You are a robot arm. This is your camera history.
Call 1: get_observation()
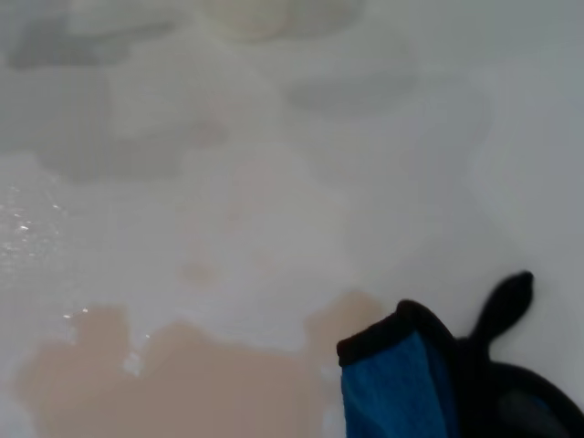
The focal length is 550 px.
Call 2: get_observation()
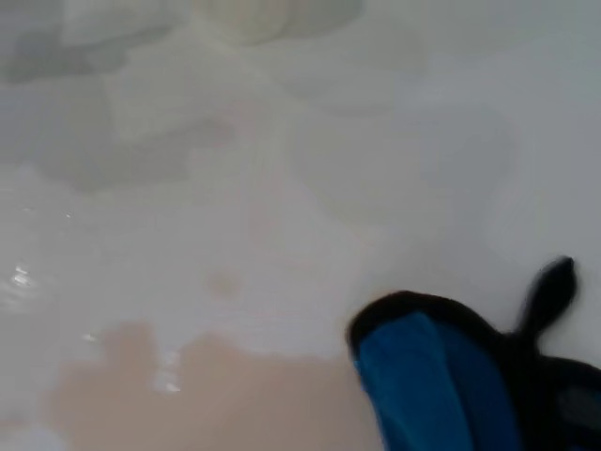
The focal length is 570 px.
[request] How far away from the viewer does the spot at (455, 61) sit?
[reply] 30.2 cm
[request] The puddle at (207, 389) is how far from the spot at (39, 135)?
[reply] 15.8 cm
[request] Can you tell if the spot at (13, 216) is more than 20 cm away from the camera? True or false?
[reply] True
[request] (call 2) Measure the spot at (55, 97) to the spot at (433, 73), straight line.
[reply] 19.8 cm
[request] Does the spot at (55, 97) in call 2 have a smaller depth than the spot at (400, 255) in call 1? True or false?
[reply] False
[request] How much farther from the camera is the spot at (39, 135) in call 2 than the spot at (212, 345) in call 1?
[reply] 5.1 cm
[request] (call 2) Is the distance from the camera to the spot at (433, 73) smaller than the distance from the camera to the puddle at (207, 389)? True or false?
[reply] False
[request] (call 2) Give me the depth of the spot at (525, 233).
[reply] 25.6 cm
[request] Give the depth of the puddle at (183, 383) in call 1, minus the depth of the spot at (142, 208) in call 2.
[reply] -3.9 cm
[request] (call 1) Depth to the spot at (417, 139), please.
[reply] 28.6 cm
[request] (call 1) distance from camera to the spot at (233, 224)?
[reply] 26.3 cm
